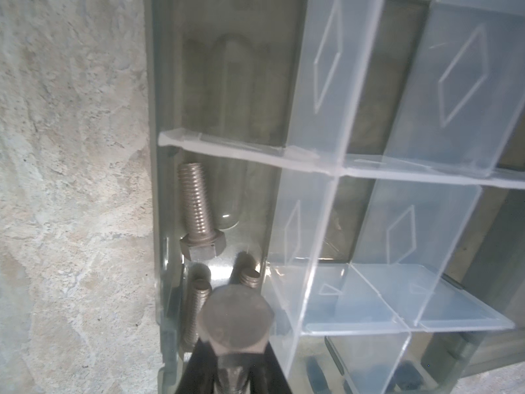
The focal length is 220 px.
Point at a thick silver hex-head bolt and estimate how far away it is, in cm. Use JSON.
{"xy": [203, 244], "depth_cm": 12.2}
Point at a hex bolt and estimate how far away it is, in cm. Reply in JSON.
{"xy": [199, 289], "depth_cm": 14.4}
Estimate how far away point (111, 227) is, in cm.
13.9
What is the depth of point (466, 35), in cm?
12.0
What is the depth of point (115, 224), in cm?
13.9
